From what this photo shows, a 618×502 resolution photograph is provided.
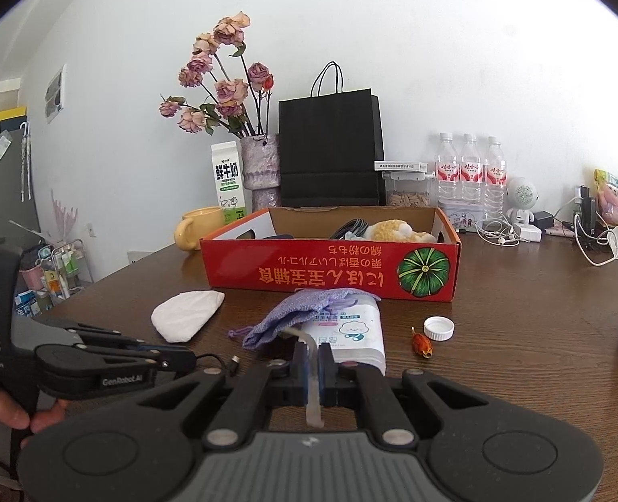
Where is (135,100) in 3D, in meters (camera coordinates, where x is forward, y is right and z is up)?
(1.026, -0.753, 0.678)

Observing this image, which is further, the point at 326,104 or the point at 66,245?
the point at 66,245

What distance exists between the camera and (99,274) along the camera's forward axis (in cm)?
153.2

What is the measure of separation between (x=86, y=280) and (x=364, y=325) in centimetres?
205.1

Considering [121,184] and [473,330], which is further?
[121,184]

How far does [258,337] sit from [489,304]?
263 millimetres

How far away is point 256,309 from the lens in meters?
0.339

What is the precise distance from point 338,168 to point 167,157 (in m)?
0.729

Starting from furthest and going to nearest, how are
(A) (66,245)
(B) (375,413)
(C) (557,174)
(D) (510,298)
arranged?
1. (A) (66,245)
2. (C) (557,174)
3. (D) (510,298)
4. (B) (375,413)

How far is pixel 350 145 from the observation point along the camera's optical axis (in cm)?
66.9

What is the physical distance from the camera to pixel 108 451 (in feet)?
0.128

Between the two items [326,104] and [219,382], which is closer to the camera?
[219,382]

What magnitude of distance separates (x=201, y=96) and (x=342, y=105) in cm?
55.4

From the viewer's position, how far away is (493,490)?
0.031 meters

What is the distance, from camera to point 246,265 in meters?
0.377

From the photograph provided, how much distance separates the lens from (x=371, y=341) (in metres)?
0.197

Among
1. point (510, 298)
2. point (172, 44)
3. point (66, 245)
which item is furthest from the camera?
point (66, 245)

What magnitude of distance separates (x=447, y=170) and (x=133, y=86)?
128.5 centimetres

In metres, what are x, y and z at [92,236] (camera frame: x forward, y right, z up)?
(1.444, -1.291, 0.120)

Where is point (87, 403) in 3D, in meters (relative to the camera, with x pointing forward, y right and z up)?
(0.187, -0.202, -0.131)

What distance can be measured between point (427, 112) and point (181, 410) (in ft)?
2.632

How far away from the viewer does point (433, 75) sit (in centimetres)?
62.9

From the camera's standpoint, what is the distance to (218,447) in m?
0.048
